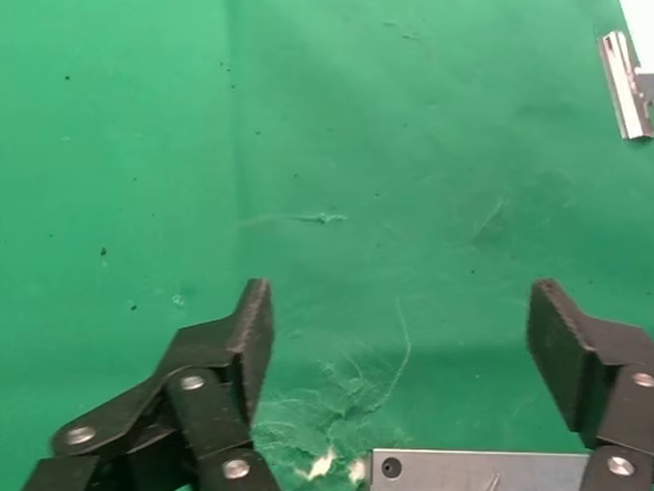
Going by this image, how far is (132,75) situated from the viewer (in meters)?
0.326

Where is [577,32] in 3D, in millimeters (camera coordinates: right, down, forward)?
(152, -129, 347)

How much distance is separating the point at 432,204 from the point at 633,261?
10.6 centimetres

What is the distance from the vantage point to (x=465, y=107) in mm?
325

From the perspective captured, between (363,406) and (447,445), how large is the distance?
0.132 feet

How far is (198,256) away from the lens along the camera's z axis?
285 millimetres

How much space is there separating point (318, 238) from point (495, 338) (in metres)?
0.098

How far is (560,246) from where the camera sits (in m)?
0.287

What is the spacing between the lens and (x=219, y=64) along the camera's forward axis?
1.095ft

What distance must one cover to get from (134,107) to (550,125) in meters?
0.225

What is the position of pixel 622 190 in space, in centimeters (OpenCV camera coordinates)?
(15.8, -2.9, 29.9)

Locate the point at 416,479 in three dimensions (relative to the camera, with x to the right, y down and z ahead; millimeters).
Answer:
(36, 94, 225)

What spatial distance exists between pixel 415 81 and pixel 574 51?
0.100 m

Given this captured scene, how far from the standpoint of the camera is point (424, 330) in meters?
0.268

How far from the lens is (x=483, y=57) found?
13.40 inches

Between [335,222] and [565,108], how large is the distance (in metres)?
0.149

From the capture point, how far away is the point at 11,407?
254mm

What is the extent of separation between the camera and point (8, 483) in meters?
0.241
